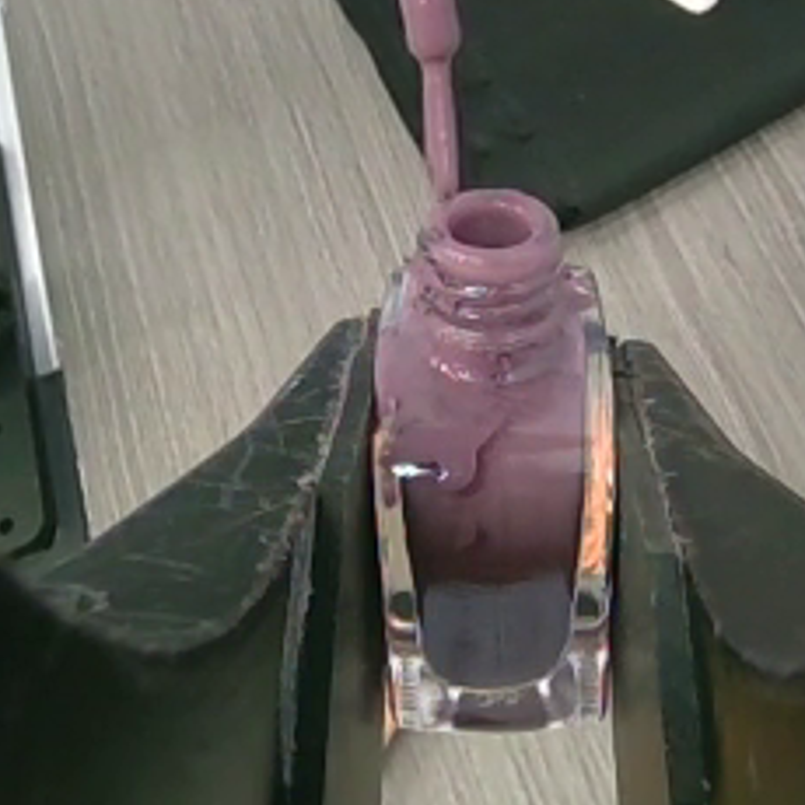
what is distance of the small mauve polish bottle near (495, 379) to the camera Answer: Approximately 11 centimetres
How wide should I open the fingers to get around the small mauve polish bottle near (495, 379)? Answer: Approximately 2 centimetres
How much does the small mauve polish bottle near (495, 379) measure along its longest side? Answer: Approximately 5 centimetres
